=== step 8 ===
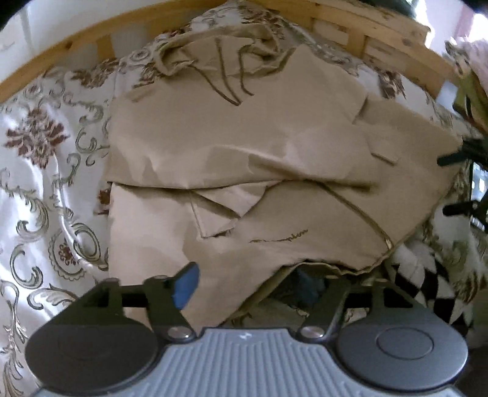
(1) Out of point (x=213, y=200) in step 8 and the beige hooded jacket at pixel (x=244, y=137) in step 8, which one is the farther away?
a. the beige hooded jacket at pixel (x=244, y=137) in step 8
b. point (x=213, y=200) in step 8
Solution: a. the beige hooded jacket at pixel (x=244, y=137) in step 8
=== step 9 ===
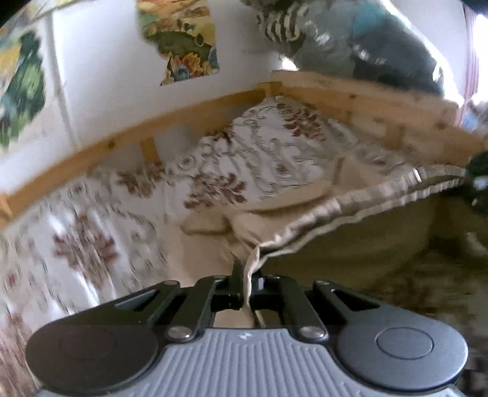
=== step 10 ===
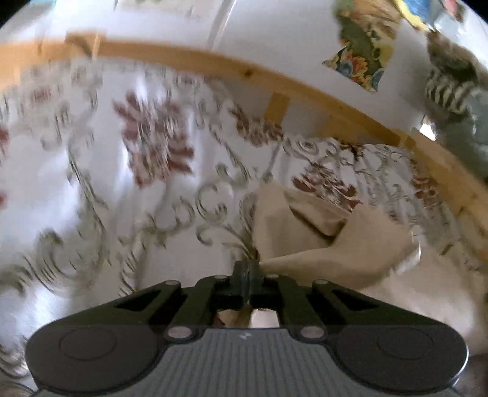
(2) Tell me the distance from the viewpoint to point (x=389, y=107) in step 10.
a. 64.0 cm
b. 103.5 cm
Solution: a. 64.0 cm
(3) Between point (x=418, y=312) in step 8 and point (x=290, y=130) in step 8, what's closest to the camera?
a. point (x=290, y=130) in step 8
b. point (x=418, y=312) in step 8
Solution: b. point (x=418, y=312) in step 8
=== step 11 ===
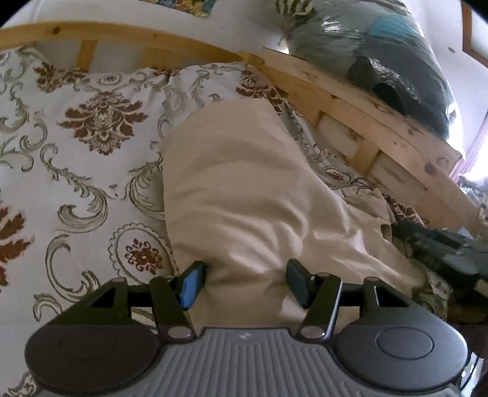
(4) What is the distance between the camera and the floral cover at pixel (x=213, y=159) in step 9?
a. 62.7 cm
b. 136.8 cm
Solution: a. 62.7 cm
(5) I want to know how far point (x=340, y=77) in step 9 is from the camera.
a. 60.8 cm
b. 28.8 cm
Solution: a. 60.8 cm
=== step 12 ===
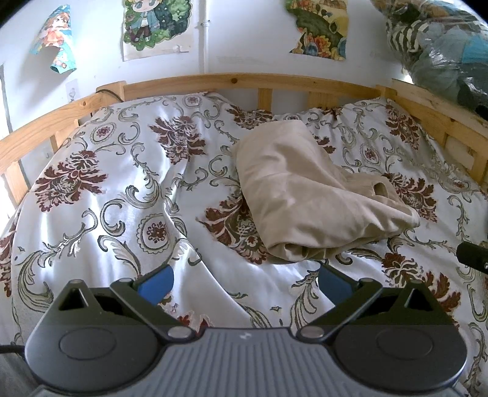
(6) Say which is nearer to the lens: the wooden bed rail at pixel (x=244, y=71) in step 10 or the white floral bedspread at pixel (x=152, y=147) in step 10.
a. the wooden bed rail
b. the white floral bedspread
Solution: b. the white floral bedspread
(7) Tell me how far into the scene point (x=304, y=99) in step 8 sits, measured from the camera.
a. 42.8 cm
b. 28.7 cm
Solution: a. 42.8 cm
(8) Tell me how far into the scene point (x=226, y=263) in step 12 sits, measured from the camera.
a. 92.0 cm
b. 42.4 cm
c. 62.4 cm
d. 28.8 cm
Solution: d. 28.8 cm
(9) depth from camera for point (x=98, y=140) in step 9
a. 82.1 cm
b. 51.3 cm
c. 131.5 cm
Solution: b. 51.3 cm
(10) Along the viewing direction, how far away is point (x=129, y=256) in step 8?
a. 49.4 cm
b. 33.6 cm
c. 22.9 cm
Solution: c. 22.9 cm
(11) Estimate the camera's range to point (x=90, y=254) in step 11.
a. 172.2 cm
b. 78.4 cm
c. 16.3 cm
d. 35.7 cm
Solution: c. 16.3 cm
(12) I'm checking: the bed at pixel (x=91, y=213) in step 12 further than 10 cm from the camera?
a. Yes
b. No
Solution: a. Yes
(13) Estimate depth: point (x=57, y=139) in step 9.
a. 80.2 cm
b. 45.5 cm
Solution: b. 45.5 cm
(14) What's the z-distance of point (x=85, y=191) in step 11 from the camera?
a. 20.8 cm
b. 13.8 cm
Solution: a. 20.8 cm
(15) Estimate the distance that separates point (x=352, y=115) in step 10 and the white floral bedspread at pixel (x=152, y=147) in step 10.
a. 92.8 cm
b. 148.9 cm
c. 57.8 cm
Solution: c. 57.8 cm
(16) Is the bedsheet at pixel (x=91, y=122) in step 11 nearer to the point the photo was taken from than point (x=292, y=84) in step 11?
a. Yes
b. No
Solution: a. Yes
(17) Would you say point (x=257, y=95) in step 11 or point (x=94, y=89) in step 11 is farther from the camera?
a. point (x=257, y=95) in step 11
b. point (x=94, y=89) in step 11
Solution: a. point (x=257, y=95) in step 11
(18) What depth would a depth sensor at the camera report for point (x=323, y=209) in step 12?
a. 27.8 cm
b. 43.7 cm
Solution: a. 27.8 cm
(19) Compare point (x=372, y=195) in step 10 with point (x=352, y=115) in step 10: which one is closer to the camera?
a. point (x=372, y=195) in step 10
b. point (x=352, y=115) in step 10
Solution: a. point (x=372, y=195) in step 10
